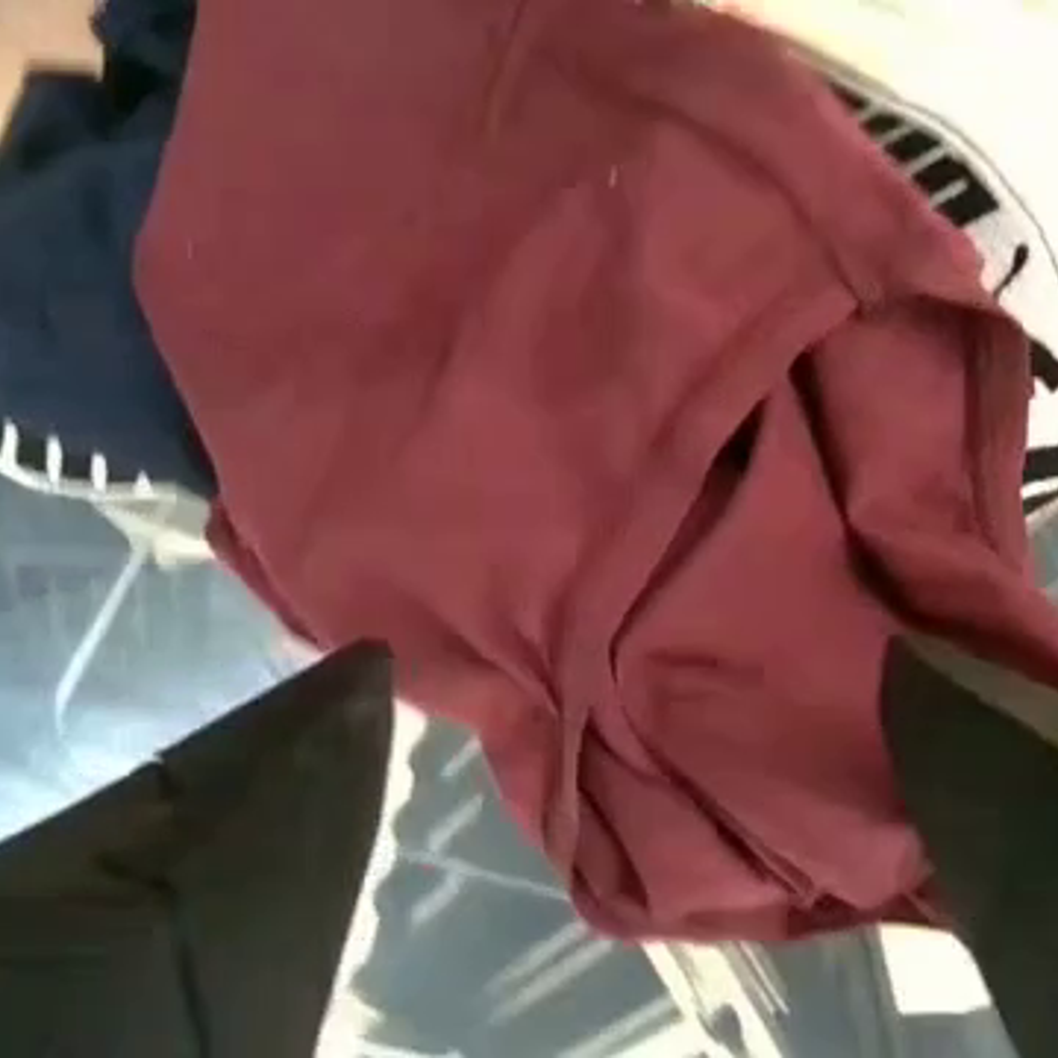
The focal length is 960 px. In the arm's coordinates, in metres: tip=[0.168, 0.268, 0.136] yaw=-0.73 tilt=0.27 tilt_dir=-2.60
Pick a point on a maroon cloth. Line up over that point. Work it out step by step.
Maroon cloth: at (577, 442)
Spot straight below the gripper: (667, 598)
Gap right in the image ≈ -0.013 m
Gap up in the image ≈ 0.013 m
Image right, in the arm's axes = (cos(yaw), sin(yaw)) = (cos(-0.73), sin(-0.73)) = (0.745, -0.667)
Image up, in the arm's axes = (-sin(yaw), cos(yaw)) = (0.667, 0.745)
Move = gap right × image right + gap up × image up = -0.013 × (0.745, -0.667) + 0.013 × (0.667, 0.745) = (-0.001, 0.018) m
Target = tip + move = (0.168, 0.268) + (-0.001, 0.018) = (0.167, 0.286) m
Length of the move = √((-0.001)² + 0.018²) = 0.018 m
Already lined up (within 0.02 m)? 0.018 < 0.02, so yes
